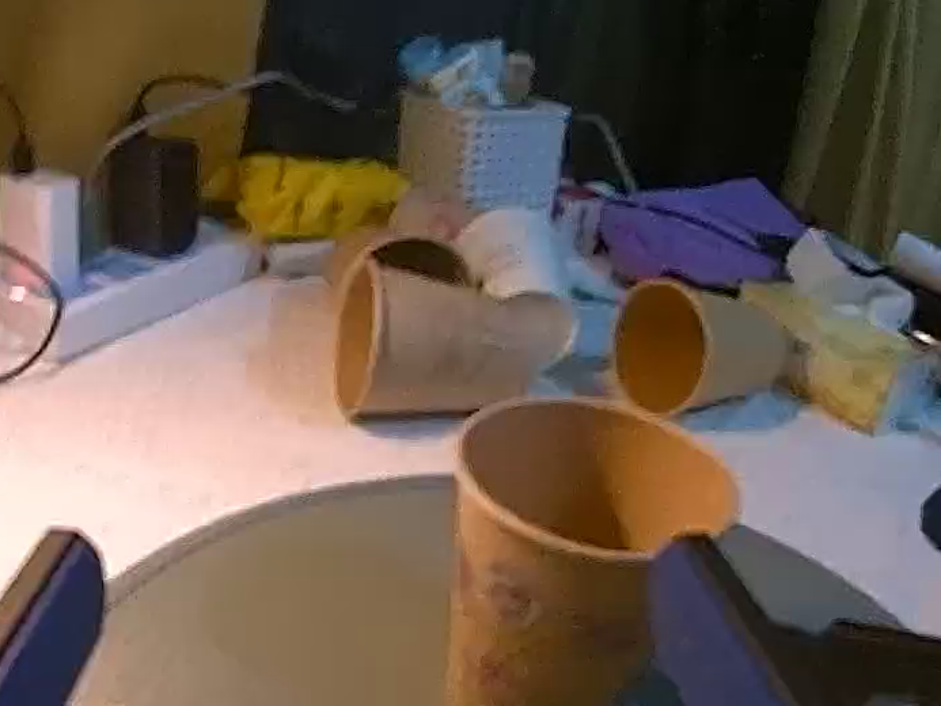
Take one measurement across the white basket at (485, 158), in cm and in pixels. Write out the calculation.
Physical span ~ 12.0 cm
Edges: (400, 147), (561, 160)
Span in pixels = sqrt((561 - 400)**2 + (160 - 147)**2) = 162 px
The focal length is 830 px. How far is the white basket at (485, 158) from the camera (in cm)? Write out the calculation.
Depth = focal length * physical span / span in pixels = 830 * 12.0 / 162 = 61.5 cm
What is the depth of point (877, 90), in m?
1.004
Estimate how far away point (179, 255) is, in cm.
48.9
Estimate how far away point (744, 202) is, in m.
0.672
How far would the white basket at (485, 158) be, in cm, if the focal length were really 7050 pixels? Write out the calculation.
Depth = focal length * physical span / span in pixels = 7050 * 12.0 / 162 = 522.2 cm
